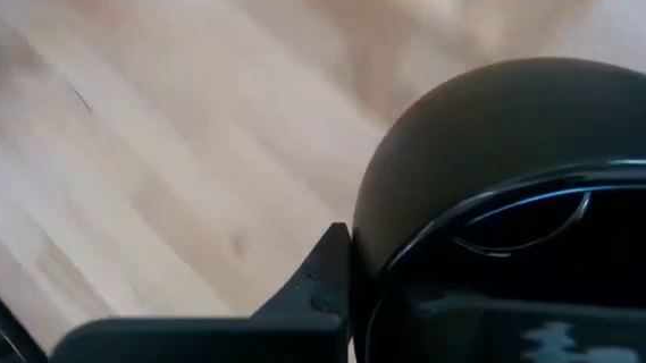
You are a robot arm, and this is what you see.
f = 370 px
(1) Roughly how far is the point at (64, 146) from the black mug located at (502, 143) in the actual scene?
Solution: 48.5 cm
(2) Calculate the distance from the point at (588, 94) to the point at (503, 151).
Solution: 2.6 cm
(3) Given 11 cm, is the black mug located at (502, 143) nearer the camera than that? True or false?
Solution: true
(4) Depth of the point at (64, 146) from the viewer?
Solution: 42.1 cm
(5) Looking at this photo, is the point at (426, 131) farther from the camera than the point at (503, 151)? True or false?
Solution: true
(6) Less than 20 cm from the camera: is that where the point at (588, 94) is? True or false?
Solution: true
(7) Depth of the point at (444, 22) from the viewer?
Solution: 35.7 cm
